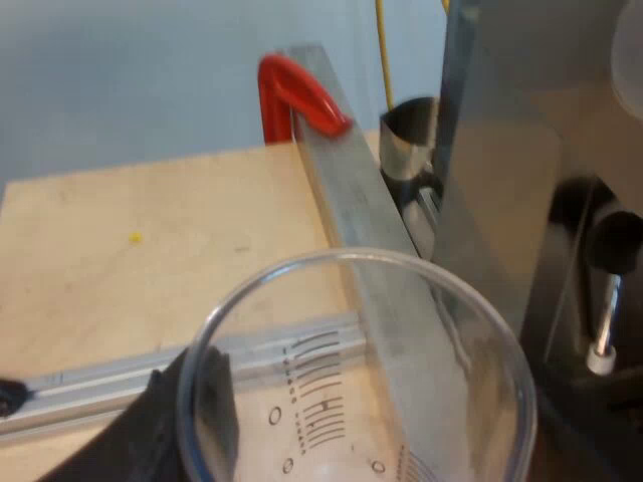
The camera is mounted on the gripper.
| distant one of the spot at pixel column 598, row 50, the spot at pixel column 2, row 145 | the spot at pixel column 2, row 145 |
| distance camera to the plain blue-grey wall at column 121, row 80 | 103.1 centimetres |
| viewer distance to the spot at pixel column 582, row 423 | 8.4 centimetres |
| camera range to the red clamp at column 295, row 90 | 54.4 centimetres |
| Distance (the spot at pixel column 194, row 362, the plain blue-grey wall at column 121, row 80) | 102.9 centimetres |
| distant one of the spot at pixel column 22, row 350, the spot at pixel column 194, row 362 | the spot at pixel column 22, row 350 |
